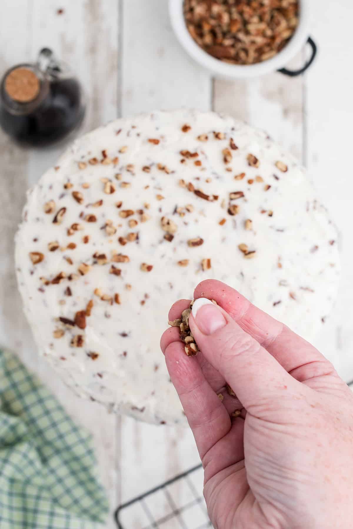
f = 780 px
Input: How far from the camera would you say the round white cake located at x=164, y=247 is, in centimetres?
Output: Depth: 56.5cm.
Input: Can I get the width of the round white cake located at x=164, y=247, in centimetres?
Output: My estimate is 22.8cm.
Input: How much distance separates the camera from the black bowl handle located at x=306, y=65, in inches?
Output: Depth: 25.7in.
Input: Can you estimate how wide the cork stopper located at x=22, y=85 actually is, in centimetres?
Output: Something like 2.8cm.
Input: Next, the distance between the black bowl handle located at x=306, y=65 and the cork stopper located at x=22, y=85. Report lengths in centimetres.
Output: I'd say 23.3cm.
